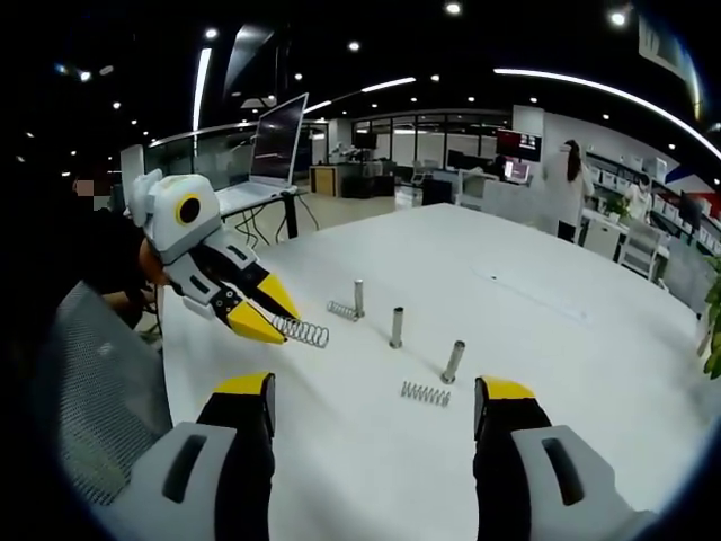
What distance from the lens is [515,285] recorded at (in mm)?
429

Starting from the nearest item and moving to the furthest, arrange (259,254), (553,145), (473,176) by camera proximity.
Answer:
(259,254)
(473,176)
(553,145)

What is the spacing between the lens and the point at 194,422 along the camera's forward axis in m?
0.170

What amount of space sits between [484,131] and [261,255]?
19.948 feet

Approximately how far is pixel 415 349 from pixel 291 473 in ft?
0.680

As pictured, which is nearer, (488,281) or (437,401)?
(437,401)

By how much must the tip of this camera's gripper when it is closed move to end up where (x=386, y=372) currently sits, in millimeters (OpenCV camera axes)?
(15, 49, 134)

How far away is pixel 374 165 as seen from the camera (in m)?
4.991

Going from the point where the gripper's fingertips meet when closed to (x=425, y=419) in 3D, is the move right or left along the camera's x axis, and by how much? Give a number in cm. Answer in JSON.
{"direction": "right", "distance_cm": 5.1}

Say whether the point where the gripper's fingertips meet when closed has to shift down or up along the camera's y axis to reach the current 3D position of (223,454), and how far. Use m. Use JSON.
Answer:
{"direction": "up", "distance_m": 0.017}

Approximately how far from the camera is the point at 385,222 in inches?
30.60

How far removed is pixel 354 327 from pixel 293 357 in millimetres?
96

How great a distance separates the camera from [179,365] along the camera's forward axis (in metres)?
0.233

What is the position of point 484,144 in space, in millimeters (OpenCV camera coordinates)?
(2771, -3168, 4660)

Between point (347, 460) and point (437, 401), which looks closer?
point (347, 460)

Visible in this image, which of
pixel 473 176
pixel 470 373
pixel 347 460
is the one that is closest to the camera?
pixel 347 460

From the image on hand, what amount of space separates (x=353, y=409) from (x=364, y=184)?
5.128 meters

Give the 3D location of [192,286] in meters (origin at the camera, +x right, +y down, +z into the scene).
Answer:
(-0.149, 0.009, 0.160)

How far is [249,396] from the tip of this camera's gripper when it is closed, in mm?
76

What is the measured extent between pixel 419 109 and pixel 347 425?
21.980 ft

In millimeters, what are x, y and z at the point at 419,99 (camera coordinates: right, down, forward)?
(1272, -4532, 4831)

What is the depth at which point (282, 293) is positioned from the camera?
191 mm

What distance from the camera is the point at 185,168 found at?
4.066 m

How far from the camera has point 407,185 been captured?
535.9 centimetres

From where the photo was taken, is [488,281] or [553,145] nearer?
[488,281]

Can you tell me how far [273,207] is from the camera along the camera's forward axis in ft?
13.651

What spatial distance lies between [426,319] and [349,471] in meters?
0.239
